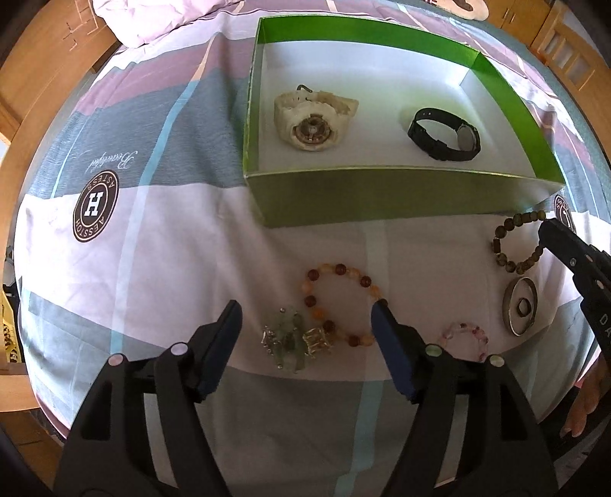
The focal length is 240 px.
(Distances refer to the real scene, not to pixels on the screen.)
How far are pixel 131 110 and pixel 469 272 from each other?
1.343ft

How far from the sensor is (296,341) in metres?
0.143

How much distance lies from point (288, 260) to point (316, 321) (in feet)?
0.146

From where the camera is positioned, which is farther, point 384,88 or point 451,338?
point 384,88

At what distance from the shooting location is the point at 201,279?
0.502 ft

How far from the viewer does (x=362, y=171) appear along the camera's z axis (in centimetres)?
10.0

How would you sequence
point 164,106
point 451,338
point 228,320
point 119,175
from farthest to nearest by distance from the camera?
point 164,106, point 119,175, point 451,338, point 228,320

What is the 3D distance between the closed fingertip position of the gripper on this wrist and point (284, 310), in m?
0.024

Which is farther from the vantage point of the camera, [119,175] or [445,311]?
[119,175]

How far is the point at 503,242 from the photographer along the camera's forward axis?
0.538 feet

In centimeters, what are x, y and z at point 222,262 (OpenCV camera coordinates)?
(-5.7, 1.4, 15.6)

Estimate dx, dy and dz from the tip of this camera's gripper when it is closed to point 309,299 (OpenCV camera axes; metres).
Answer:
(0.003, 0.002, 0.020)

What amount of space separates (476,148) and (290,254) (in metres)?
0.195

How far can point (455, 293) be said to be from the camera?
0.500 ft

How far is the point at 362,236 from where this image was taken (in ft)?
0.535

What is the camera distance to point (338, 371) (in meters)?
0.138

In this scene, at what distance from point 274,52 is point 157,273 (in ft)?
0.802

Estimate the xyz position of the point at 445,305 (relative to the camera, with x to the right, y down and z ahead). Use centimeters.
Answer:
(10.6, 4.7, 15.0)

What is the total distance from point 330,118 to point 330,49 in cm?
13.0

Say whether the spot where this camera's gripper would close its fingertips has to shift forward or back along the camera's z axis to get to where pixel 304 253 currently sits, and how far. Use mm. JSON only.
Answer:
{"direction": "forward", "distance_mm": 29}

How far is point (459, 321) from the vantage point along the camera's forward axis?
0.147 m

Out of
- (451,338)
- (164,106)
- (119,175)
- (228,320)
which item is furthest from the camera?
(164,106)

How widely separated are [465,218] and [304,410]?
0.198 m

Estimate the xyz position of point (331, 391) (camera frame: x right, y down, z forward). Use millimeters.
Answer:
(18, 99, 134)

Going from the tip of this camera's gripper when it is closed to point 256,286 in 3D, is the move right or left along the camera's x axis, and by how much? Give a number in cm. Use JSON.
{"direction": "left", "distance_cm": 3.2}

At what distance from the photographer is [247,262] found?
157 mm

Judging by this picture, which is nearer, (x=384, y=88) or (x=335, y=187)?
(x=335, y=187)
